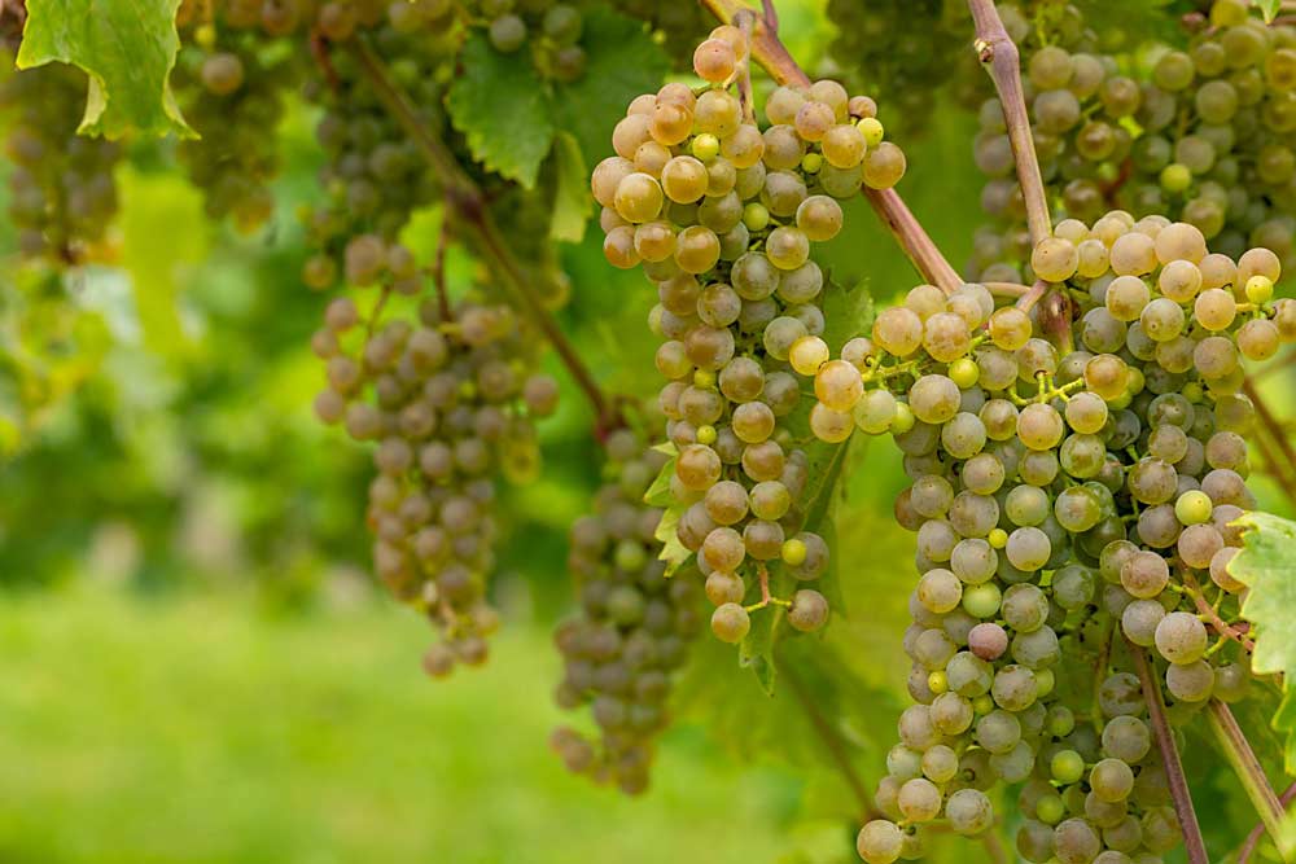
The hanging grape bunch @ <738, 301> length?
17.2 cm

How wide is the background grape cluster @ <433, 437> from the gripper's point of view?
8.3 cm

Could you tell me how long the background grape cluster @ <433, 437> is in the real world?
15.6 cm

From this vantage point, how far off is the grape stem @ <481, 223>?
84.2 cm

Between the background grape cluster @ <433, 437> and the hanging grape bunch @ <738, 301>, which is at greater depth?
The background grape cluster

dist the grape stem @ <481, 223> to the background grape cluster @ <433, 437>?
8.1 cm

